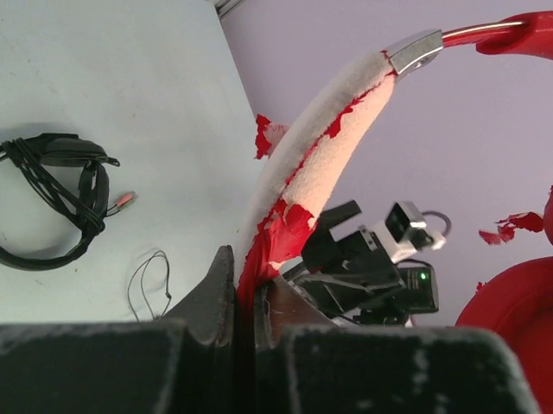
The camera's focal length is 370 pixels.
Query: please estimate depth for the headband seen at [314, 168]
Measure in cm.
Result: 9.6 cm.
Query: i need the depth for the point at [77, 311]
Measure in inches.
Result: 18.9 in.
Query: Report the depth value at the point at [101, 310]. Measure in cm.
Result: 50.8 cm.
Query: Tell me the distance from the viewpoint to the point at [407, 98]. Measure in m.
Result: 0.812 m.
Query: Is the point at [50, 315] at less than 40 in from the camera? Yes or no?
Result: Yes.
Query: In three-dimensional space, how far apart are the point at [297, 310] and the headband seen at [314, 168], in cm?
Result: 3.5 cm.
